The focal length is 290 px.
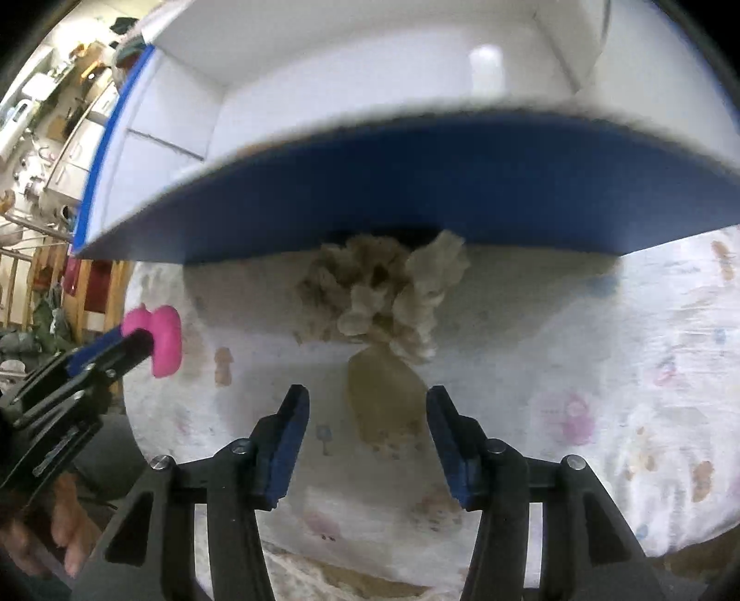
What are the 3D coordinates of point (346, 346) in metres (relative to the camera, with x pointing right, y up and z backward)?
(-0.012, -0.014, -0.155)

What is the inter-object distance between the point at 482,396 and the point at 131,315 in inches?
8.21

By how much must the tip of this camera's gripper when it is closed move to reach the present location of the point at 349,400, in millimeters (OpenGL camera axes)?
(-11, -7, -20)

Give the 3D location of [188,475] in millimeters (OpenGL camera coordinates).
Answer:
(-55, -47, -65)

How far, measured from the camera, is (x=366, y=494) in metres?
0.136

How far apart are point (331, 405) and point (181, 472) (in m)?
0.095

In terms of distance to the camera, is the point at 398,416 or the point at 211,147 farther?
the point at 211,147

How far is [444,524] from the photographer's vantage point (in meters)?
0.118

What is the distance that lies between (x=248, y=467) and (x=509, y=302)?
13.0 cm

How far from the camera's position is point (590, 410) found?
0.335ft

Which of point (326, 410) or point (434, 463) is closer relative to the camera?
point (434, 463)

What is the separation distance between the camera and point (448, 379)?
0.437 feet

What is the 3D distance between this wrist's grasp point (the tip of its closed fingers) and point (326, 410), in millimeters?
37

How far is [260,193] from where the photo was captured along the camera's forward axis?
6.1cm

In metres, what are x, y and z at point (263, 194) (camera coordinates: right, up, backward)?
(-0.026, 0.031, -0.063)

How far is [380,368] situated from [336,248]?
2.53 inches

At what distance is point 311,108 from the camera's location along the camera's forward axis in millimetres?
169

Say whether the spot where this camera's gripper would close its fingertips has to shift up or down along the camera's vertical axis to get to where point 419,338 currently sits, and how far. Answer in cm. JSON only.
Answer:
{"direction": "up", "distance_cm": 2.9}

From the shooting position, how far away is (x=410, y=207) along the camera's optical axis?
0.079m

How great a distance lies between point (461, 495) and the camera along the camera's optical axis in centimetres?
6.7

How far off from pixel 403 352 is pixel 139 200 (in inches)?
9.38

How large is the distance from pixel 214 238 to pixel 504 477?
0.143 m

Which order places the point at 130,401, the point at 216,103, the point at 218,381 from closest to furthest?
the point at 218,381, the point at 216,103, the point at 130,401

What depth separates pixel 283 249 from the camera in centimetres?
16.5

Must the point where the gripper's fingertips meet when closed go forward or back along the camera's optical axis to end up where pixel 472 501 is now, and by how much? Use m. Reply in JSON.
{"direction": "back", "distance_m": 0.066}

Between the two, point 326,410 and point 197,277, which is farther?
point 197,277

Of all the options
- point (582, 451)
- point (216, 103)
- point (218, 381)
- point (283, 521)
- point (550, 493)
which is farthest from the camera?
point (216, 103)
